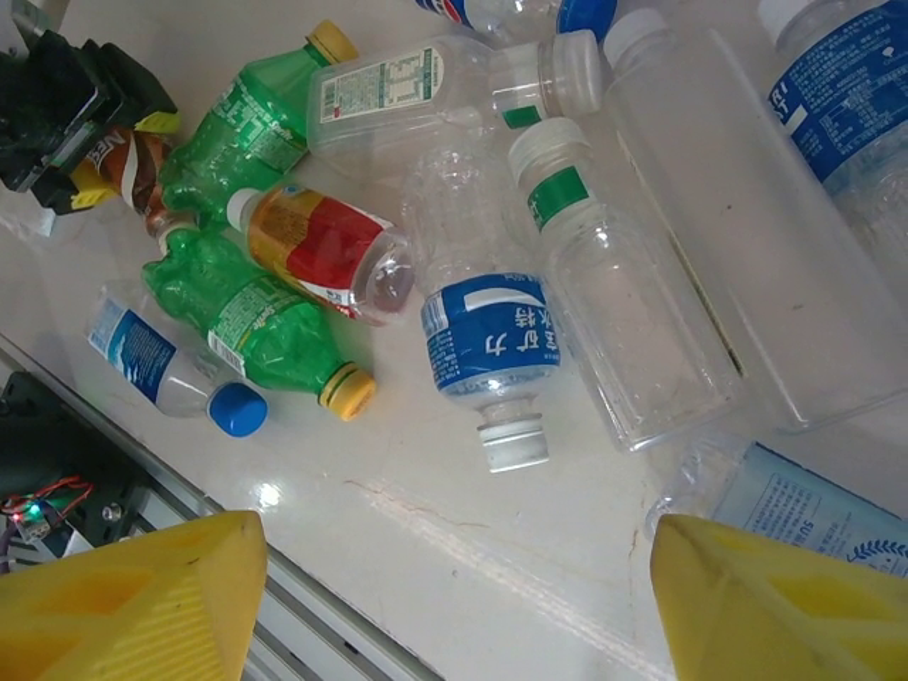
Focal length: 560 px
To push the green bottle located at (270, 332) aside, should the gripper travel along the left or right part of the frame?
left

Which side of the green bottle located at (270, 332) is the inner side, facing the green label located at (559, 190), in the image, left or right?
right

